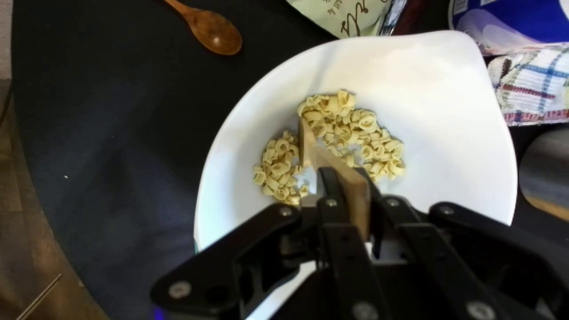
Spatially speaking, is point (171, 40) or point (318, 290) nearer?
point (318, 290)

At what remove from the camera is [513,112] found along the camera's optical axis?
436 mm

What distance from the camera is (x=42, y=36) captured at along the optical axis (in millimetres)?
383

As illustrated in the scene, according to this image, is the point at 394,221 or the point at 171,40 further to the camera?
the point at 171,40

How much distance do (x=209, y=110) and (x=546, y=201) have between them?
451 millimetres

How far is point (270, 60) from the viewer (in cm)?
40.8

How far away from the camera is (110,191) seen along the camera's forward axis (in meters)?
0.43

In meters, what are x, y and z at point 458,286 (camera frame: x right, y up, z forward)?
(0.040, -0.030, 0.077)

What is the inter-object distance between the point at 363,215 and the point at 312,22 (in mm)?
307

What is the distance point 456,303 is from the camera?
0.07m

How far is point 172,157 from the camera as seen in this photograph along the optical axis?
42.6 cm

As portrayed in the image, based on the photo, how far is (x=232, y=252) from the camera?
0.321 feet

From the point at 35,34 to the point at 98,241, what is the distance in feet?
0.88

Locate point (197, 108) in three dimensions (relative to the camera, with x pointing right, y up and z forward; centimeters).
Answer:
(-11.3, 6.7, 41.4)

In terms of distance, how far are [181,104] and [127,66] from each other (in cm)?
7.7

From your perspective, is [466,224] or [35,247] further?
[35,247]

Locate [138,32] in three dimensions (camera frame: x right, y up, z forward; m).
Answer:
(-0.177, 0.153, 0.389)

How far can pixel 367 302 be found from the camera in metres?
0.07

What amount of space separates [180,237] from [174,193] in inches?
2.53

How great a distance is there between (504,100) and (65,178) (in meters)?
0.58

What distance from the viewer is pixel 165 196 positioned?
1.433ft

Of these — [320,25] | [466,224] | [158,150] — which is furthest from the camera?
[158,150]

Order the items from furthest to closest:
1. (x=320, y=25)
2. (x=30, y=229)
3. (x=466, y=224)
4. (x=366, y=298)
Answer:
(x=30, y=229) → (x=320, y=25) → (x=466, y=224) → (x=366, y=298)
